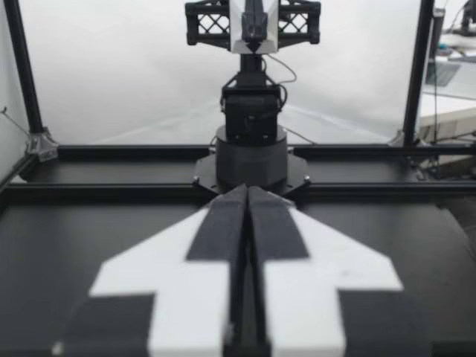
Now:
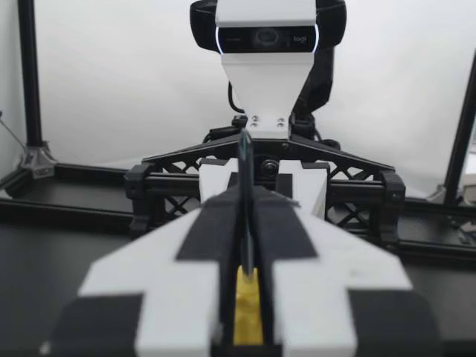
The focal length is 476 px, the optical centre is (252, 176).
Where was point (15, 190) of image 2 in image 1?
[26, 174]
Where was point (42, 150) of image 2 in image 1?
[44, 135]
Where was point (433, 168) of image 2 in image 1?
[393, 114]
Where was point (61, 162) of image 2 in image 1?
[62, 144]
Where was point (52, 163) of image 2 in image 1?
[54, 146]
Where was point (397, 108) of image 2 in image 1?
[356, 65]
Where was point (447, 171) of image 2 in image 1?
[404, 117]
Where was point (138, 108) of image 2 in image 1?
[125, 88]
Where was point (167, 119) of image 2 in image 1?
[152, 95]
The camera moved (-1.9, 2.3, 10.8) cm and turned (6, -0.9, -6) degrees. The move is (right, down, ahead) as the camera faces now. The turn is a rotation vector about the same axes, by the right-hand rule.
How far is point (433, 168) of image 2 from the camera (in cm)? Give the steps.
Same point in image 1: (393, 114)
Lens distortion: small
Corrected for the turn = (393, 114) rotated by (-6, 0.9, 6) degrees = (403, 179)
Shift in x = 403 − 433 = -30 px
Pixels from centre = 403 − 252 = 151 px
Depth = (focal length × move right − pixels from centre × move ahead) / shift = (476 × (-1.9) − 151 × 10.8) / (-30) = (-904.4 − 1630.8) / (-30) = -2535.2 / (-30) = 84.5 cm
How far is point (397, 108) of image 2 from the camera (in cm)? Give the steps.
Same point in image 1: (356, 65)
Lens distortion: small
Corrected for the turn = (356, 65) rotated by (-6, 0.9, 6) degrees = (370, 128)
Shift in x = 370 − 397 = -27 px
Pixels from centre = 370 − 252 = 118 px
Depth = (focal length × move right − pixels from centre × move ahead) / shift = (476 × (-1.9) − 118 × 10.8) / (-27) = (-904.4 − 1274.4) / (-27) = -2178.8 / (-27) = 80.7 cm
